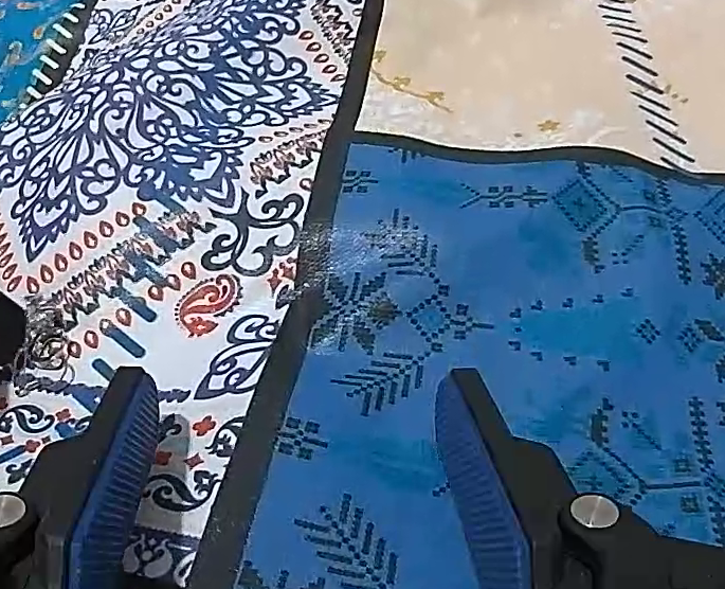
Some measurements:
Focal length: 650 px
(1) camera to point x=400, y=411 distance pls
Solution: 5.3 in
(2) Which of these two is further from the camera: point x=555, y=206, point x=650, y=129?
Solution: Point x=650, y=129
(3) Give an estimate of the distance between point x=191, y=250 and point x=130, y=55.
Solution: 3.4 in
